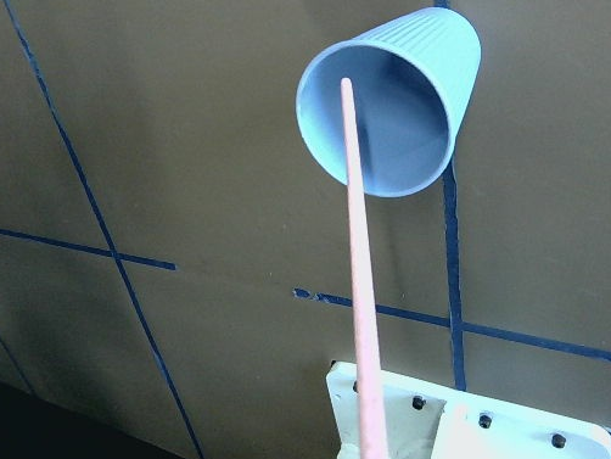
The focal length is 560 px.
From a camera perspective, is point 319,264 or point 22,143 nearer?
point 319,264

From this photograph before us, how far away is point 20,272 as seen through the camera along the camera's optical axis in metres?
0.79

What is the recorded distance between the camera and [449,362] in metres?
0.49

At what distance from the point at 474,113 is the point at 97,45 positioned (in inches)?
12.59

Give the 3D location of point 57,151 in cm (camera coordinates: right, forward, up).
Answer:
(-25.8, 59.1, 8.1)

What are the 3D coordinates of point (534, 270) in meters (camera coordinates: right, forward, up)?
(0.164, 0.399, -0.030)

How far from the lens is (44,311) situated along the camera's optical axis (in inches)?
32.62

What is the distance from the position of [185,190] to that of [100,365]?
1.426 feet

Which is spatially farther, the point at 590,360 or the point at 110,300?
the point at 110,300

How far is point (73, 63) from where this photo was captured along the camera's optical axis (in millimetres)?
503

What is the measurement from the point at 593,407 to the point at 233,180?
348mm

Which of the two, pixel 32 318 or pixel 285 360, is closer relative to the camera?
pixel 285 360

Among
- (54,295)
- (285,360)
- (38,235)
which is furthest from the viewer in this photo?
(54,295)

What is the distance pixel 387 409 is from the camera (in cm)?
54.9

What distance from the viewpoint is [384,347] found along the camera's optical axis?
523 millimetres

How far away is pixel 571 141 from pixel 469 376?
9.49 inches

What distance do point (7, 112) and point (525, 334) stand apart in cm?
54.7

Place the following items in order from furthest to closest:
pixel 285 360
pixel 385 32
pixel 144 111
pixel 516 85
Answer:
1. pixel 285 360
2. pixel 144 111
3. pixel 516 85
4. pixel 385 32

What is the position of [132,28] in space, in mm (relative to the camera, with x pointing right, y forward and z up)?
(-139, 448, 161)

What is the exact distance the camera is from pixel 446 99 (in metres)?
0.24

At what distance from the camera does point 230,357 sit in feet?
2.16

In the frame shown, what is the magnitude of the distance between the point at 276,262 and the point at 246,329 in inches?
4.76

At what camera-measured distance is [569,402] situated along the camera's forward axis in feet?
1.49
